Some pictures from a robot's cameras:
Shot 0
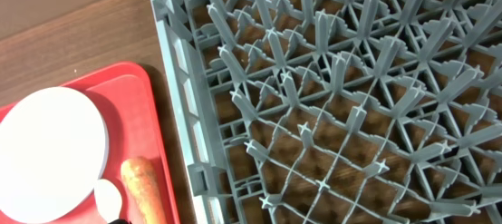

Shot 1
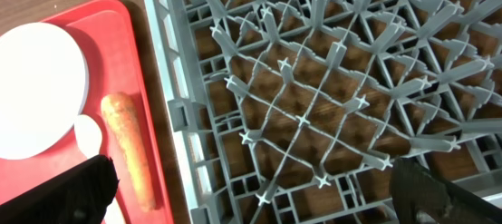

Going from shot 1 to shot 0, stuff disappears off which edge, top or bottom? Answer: Bottom
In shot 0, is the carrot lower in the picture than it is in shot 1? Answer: Yes
